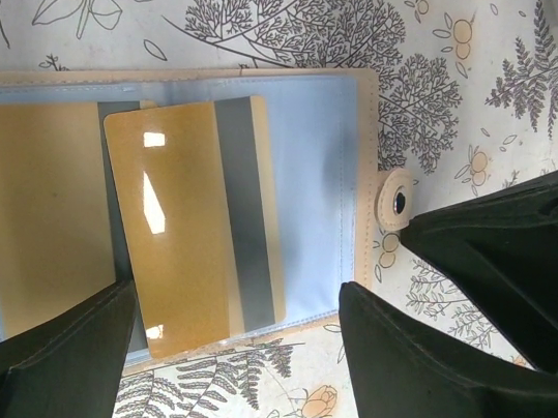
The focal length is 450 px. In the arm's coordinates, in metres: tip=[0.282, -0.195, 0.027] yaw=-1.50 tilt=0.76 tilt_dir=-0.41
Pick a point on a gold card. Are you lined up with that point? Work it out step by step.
Gold card: pixel (192, 161)
Spot straight below the gripper: (218, 273)
Gap right in the picture ≈ -0.009 m
Gap up in the picture ≈ 0.041 m
Picture right, in the arm's axes = (cos(yaw), sin(yaw)) = (cos(-1.50), sin(-1.50)) = (0.071, -0.997)
Picture up, in the arm's axes = (-sin(yaw), cos(yaw)) = (0.997, 0.071)
Move = gap right · picture right + gap up · picture up = -0.009 · (0.071, -0.997) + 0.041 · (0.997, 0.071) = (0.040, 0.012) m
Target = tip + move = (0.282, -0.195) + (0.040, 0.012) = (0.322, -0.183) m
Length of the move = √(0.040² + 0.012²) = 0.042 m
Lined up (within 0.02 m)? 0.042 ≥ 0.02, so no
